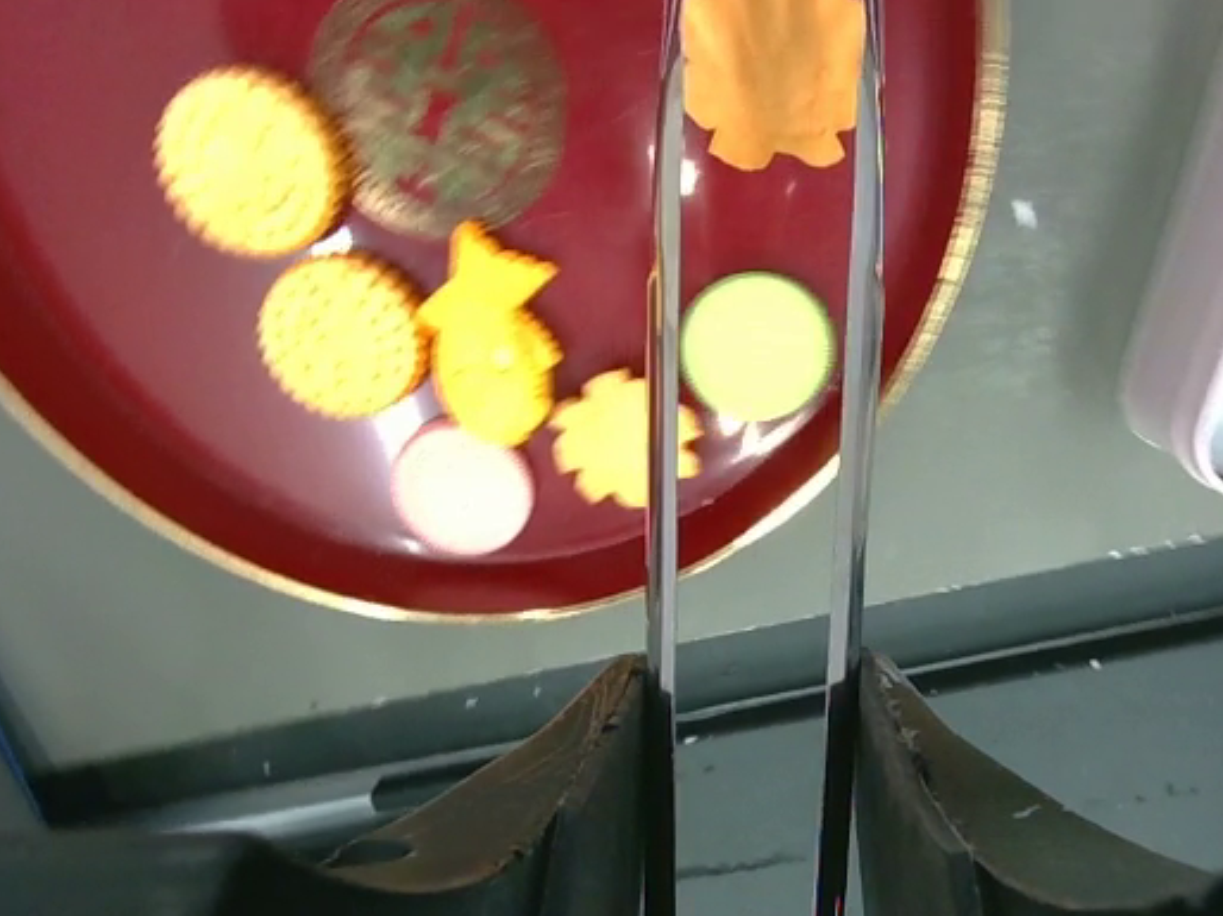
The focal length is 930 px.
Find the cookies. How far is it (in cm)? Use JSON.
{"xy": [341, 336], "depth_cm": 27.3}
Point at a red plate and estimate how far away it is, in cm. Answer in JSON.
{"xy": [926, 174], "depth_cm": 26.1}
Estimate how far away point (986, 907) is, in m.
0.06
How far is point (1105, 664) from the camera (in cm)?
33.5
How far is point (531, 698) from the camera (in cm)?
34.7
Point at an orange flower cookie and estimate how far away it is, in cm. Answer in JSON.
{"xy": [779, 67], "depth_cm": 14.7}
